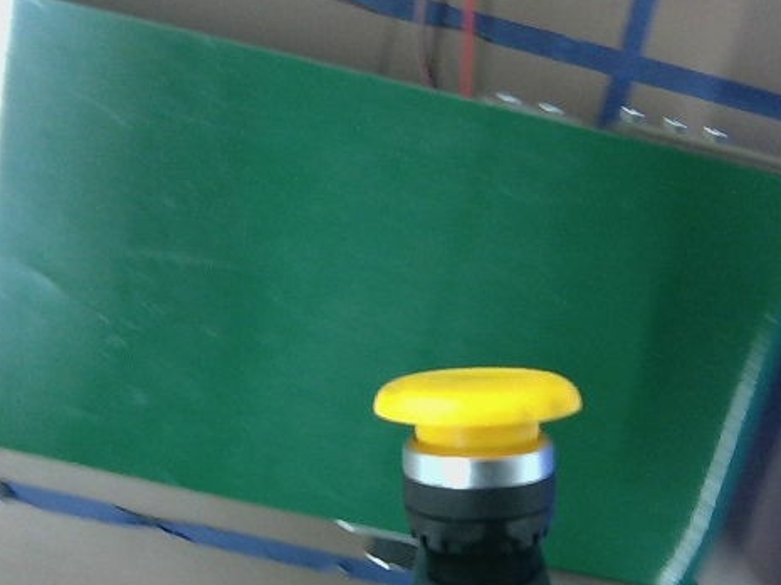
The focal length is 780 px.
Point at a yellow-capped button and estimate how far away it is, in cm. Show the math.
Location: (464, 412)
Endpoints: (375, 411), (576, 411)
Size in the image = 576 - 375 = 201 px
Physical size ≈ 3.9 cm
Depth = focal length * physical size / size in the image = 780 * 3.9 / 201 = 15.1 cm
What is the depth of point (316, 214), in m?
0.255
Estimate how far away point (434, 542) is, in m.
0.144
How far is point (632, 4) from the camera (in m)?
0.311
